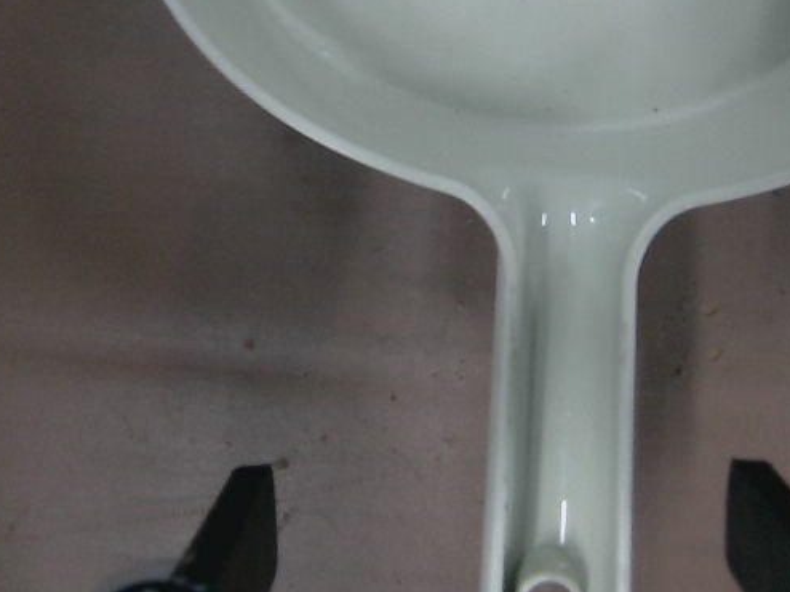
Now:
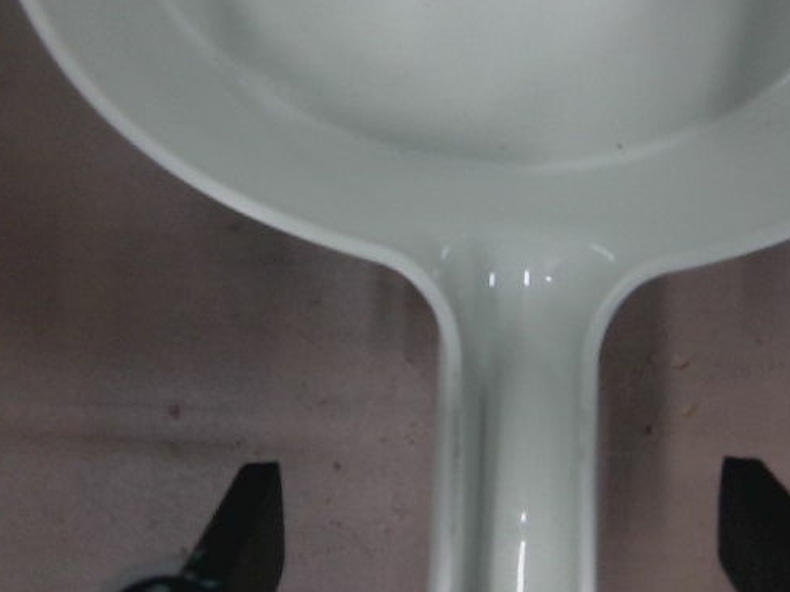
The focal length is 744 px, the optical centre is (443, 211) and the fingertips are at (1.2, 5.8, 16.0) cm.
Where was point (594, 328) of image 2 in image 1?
[630, 262]
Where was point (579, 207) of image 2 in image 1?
[619, 159]
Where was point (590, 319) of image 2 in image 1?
[627, 253]
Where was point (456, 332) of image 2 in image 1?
[515, 262]
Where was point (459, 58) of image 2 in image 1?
[511, 27]
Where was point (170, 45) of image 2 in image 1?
[255, 14]
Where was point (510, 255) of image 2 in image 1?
[559, 195]
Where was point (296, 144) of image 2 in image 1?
[364, 104]
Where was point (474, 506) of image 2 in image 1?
[523, 438]
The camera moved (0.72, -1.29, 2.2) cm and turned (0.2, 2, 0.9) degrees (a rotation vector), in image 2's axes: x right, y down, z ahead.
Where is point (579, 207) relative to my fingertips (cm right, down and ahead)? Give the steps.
Match in image 1: (619, 159)
Lens distortion: small
With the camera's turn undone = (619, 159) rotated by (-0.2, -2, -0.9) degrees = (591, 159)
Parallax in y = 159 - 207 = -48 px
Pixels from centre = 159 - 211 = -52 px
Depth = (focal length * move down - pixels from centre * move ahead) / parallax = (744 * (-1.29) - (-52) * 2.2) / (-48) = (-959.76 - (-114.4)) / (-48) = -845.36 / (-48) = 17.6 cm
Right of the camera = (x - centre x) * depth / focal length = (579 - 443) * 17.6 / 744 = 3.2 cm
Down from the camera = (y - centre y) * depth / focal length = (207 - 211) * 17.6 / 744 = -0.1 cm
From the fingertips = (right, down, depth) - fingertips = (3.2, -0.1, 17.6) - (1.2, 5.8, 16.0) = (2.0, -5.9, 1.6) cm
Between the fingers? no
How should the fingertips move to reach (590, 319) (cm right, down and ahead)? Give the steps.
Match in image 1: (627, 253)
Lens distortion: small
With the camera's turn undone = (627, 253) rotated by (-0.2, -2, -0.9) degrees = (600, 253)
Parallax in y = 253 - 319 = -66 px
Pixels from centre = 253 - 211 = 42 px
Depth = (focal length * move down - pixels from centre * move ahead) / parallax = (744 * (-1.29) - 42 * 2.2) / (-66) = (-959.76 - 92.4) / (-66) = -1052.16 / (-66) = 15.9 cm
Right of the camera = (x - centre x) * depth / focal length = (590 - 443) * 15.9 / 744 = 3.1 cm
Down from the camera = (y - centre y) * depth / focal length = (319 - 211) * 15.9 / 744 = 2.3 cm
From the fingertips = (right, down, depth) - fingertips = (3.1, 2.3, 15.9) - (1.2, 5.8, 16.0) = (1.9, -3.5, -0.1) cm
Between the fingers? no
